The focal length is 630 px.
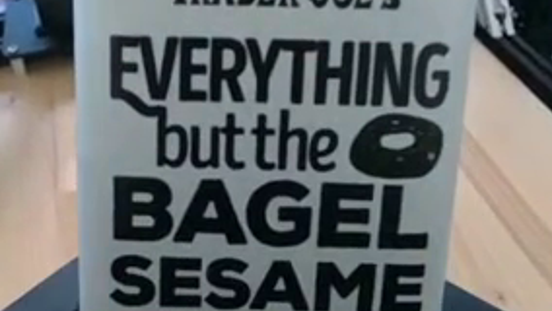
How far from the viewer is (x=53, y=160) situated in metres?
0.47

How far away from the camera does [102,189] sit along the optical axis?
6.8cm

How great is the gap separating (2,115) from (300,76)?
0.51 metres

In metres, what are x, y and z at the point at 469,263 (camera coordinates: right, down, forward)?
(0.115, 0.066, 0.403)

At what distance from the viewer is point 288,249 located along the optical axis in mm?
71

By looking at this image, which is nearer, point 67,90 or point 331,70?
point 331,70

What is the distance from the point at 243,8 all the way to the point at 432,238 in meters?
0.03

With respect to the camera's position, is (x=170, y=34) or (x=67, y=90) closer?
(x=170, y=34)

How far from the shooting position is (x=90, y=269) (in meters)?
0.07

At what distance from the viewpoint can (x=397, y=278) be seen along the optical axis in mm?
73

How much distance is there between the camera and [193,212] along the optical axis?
69mm

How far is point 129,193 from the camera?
0.07m

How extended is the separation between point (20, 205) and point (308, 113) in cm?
41.6

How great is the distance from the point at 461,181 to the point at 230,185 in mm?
407

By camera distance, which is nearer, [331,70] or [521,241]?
[331,70]

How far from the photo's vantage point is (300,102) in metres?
0.07

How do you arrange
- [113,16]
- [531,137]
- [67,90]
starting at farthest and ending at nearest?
[67,90] → [531,137] → [113,16]

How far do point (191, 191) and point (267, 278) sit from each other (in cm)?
1.3

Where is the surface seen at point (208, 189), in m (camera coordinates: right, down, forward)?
(-0.008, 0.004, 0.069)

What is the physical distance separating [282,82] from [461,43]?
1.9cm

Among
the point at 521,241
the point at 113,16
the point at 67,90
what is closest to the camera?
the point at 113,16

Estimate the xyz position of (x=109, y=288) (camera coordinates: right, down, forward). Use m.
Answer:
(-0.019, 0.015, 0.070)

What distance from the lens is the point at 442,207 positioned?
7.2 cm
